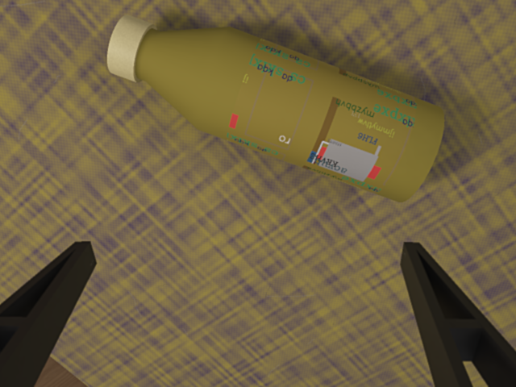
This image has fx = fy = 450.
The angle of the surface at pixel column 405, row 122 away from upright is 49°.
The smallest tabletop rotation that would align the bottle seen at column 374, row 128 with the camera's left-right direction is 18°.
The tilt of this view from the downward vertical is 25°.
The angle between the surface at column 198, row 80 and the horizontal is 24°.
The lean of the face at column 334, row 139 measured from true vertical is 90°.
